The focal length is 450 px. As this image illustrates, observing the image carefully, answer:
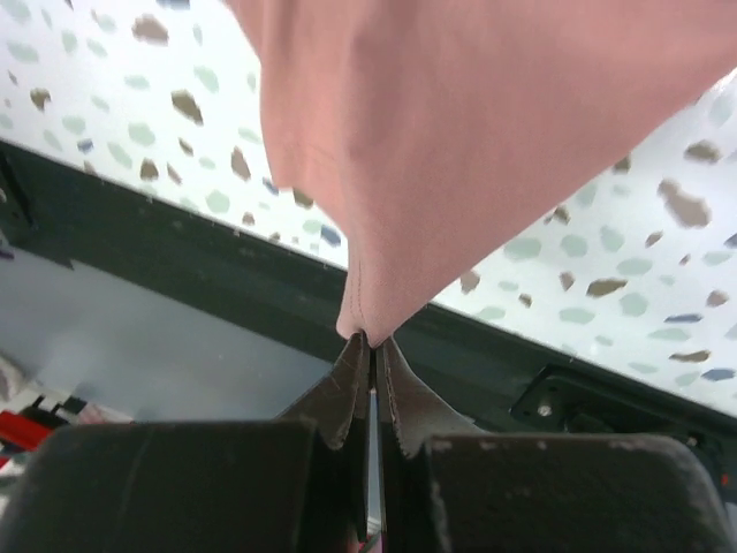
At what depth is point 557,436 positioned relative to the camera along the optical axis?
0.033 metres

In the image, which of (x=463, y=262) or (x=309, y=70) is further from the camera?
(x=463, y=262)

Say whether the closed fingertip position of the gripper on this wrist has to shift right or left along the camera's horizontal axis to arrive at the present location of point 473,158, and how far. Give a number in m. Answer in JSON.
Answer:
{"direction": "right", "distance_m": 0.048}

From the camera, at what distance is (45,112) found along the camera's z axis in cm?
28.4

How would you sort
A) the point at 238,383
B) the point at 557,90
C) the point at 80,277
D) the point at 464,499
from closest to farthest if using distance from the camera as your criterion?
1. the point at 464,499
2. the point at 557,90
3. the point at 80,277
4. the point at 238,383

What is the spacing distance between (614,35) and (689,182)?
7.4 centimetres

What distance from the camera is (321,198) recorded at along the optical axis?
0.852 feet

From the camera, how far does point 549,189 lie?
215 millimetres

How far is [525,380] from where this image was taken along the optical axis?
1.059 feet

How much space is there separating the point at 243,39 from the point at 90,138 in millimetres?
148

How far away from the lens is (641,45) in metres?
0.161

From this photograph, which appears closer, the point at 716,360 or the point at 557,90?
the point at 557,90

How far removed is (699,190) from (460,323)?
154 mm

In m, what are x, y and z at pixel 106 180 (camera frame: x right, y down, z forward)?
(-0.189, -0.072, 0.313)

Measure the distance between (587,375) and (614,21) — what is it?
0.218m

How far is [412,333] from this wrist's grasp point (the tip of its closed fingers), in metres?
0.179

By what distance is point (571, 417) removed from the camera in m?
0.034

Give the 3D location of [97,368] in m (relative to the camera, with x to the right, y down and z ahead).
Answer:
(-0.362, 0.109, 0.578)

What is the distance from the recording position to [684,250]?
216 millimetres

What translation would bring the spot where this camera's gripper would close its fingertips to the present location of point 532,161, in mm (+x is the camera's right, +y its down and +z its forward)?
(73, -74, 60)

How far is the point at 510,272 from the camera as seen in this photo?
260 millimetres

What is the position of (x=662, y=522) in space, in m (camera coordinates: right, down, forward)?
(0.019, 0.016, 0.029)

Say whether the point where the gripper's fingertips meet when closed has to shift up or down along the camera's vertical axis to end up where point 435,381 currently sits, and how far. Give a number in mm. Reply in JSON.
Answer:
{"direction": "down", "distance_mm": 60}

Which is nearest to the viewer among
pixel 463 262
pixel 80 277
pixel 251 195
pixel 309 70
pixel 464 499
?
pixel 464 499

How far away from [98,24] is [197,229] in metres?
0.132

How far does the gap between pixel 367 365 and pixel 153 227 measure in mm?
281

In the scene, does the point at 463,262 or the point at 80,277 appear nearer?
the point at 463,262
